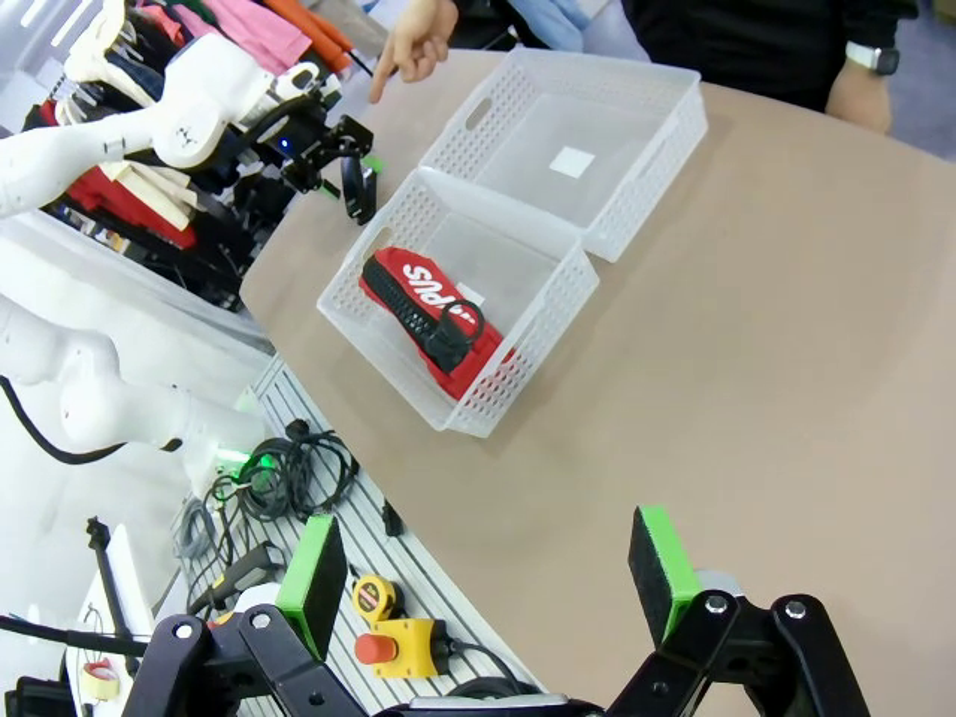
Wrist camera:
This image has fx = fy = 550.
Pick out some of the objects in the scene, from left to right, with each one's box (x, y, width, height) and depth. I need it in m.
red garment: [40, 102, 157, 147]; 1.504 m
tape roll: [81, 660, 40, 41]; 0.792 m
pink garment: [139, 6, 45, 40]; 1.272 m
pink garment: [203, 0, 109, 75]; 1.477 m
coiled black cable: [236, 420, 124, 103]; 0.877 m
white plastic basket: [318, 169, 281, 269]; 0.571 m
yellow tape measure: [353, 575, 44, 49]; 0.651 m
red and black pouch: [360, 246, 142, 153]; 0.477 m
white plastic basket: [421, 48, 286, 213]; 0.590 m
coiled black cable: [448, 677, 93, 22]; 0.554 m
coiled black cable: [448, 639, 90, 57]; 0.609 m
black wristwatch: [845, 42, 56, 34]; 0.402 m

